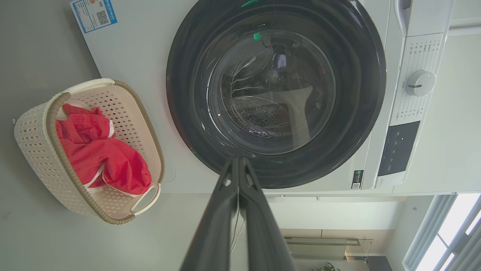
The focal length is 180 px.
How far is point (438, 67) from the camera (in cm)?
33.3
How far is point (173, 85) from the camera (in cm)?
38.7
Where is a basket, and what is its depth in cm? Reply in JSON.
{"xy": [104, 93], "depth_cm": 37.9}
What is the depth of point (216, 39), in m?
0.372
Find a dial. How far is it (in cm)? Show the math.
Location: (421, 81)
Edges: (416, 96), (425, 70)
Apparent size = √((425 - 416)² + (96 - 70)²) = 28 px
True size ≈ 4.8 cm
Depth = focal length · true size / apparent size = 180 · 4.8 / 28 = 30.9 cm
